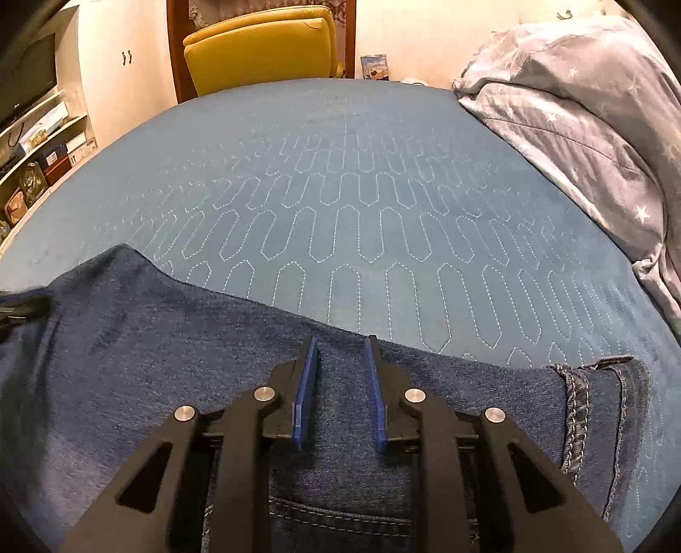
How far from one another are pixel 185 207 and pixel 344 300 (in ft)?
0.661

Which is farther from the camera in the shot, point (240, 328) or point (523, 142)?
point (523, 142)

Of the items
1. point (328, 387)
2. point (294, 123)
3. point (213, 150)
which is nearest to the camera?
point (328, 387)

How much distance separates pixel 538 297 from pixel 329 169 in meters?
0.242

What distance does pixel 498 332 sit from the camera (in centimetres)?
14.5

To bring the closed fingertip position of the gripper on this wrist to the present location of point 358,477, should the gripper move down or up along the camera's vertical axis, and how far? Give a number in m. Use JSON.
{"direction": "down", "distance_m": 0.043}

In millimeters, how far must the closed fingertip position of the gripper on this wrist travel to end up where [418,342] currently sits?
41

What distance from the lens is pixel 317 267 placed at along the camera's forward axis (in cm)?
17.8

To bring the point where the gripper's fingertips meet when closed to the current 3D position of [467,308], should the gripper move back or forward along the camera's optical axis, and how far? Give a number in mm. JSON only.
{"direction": "forward", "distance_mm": 28}

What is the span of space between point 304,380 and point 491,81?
2.667ft

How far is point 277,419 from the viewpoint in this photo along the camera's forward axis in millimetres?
68

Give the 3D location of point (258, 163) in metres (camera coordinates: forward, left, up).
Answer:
(0.291, 0.107, 0.145)

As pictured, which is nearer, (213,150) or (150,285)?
(150,285)

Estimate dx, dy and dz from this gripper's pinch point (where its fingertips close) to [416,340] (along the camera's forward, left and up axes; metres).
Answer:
(0.013, -0.038, 0.003)

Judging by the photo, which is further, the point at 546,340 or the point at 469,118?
the point at 469,118

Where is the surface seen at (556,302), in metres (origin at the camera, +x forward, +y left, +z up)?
(0.161, -0.168, -0.017)

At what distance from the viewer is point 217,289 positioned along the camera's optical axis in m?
0.162

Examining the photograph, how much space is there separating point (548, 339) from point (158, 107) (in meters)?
2.703

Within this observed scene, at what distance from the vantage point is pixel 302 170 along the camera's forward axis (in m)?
0.275

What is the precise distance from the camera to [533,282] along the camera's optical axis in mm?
174

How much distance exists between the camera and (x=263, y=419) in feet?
0.223

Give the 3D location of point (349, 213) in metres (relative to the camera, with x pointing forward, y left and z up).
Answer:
(0.220, -0.003, 0.058)

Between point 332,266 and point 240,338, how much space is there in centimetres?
8.1

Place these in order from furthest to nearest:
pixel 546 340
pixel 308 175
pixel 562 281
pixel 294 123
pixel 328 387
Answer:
pixel 294 123
pixel 308 175
pixel 562 281
pixel 546 340
pixel 328 387

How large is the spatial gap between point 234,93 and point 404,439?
1242mm

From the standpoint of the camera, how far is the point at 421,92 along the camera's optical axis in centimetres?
78.7

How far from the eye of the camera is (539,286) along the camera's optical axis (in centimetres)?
17.1
